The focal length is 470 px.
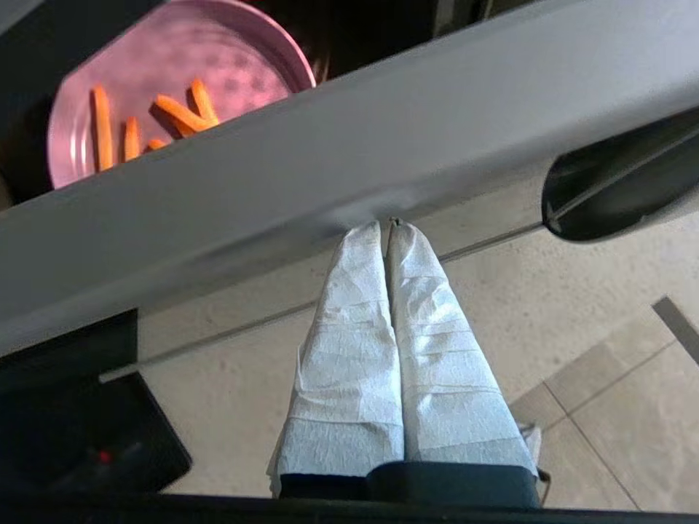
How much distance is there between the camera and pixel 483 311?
37.0 centimetres

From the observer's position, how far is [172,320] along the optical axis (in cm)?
38.5

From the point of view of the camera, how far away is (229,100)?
1.113 feet

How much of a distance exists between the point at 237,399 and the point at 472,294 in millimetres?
206

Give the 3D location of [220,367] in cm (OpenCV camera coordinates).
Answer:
(-10.5, 8.6, 37.9)

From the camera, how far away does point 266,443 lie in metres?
0.37

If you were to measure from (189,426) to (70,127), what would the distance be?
0.811 feet

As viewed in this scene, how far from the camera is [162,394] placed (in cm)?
38.0

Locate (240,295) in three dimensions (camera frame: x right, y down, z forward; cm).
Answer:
(-8.9, 2.7, 38.3)

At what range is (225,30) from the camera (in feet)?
1.10

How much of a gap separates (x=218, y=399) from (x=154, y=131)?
214 mm

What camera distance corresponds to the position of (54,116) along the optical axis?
331mm

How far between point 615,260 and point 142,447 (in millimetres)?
400

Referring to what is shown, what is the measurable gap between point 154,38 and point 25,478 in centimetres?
35.6

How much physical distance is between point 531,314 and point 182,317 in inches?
11.01

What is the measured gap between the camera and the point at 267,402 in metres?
0.37

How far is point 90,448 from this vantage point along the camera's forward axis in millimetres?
364

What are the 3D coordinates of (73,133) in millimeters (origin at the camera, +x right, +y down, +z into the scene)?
(-203, -95, 338)
